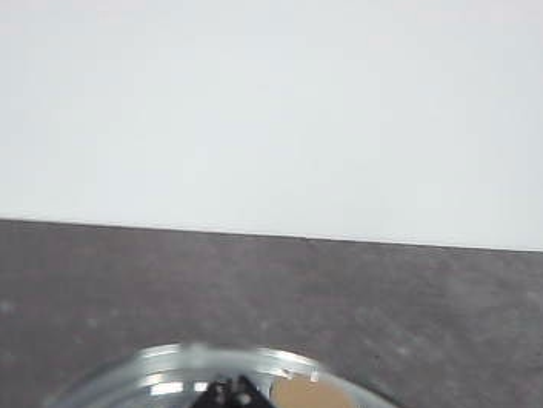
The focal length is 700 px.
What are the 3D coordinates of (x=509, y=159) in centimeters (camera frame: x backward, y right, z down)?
(-107.6, 35.4, -6.5)

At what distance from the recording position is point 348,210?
1.005 metres

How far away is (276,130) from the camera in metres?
0.900

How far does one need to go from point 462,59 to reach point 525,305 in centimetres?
34.0

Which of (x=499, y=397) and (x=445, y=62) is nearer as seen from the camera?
(x=499, y=397)

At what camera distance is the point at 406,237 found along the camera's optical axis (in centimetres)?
107.4

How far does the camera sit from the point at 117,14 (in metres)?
0.759

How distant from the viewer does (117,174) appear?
843mm

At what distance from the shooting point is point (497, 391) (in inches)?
28.65

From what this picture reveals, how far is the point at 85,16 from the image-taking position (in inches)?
29.40

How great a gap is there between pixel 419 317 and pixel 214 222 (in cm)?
28.8

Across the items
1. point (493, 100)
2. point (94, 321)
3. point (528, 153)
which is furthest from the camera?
point (528, 153)

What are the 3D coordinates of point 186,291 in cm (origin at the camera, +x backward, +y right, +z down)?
(-75.1, -9.2, 9.5)

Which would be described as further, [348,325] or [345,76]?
[345,76]

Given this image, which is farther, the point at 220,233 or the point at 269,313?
the point at 220,233

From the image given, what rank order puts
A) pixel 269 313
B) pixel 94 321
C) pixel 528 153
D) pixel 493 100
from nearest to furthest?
1. pixel 94 321
2. pixel 269 313
3. pixel 493 100
4. pixel 528 153

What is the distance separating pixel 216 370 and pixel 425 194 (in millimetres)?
711

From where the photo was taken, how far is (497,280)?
1022 millimetres

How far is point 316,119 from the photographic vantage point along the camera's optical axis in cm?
91.5

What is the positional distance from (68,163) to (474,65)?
54.7 cm

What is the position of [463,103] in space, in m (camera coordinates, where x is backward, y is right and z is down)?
(-0.992, 0.263, -0.136)

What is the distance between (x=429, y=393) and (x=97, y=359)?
0.327 m

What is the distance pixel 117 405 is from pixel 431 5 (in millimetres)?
704
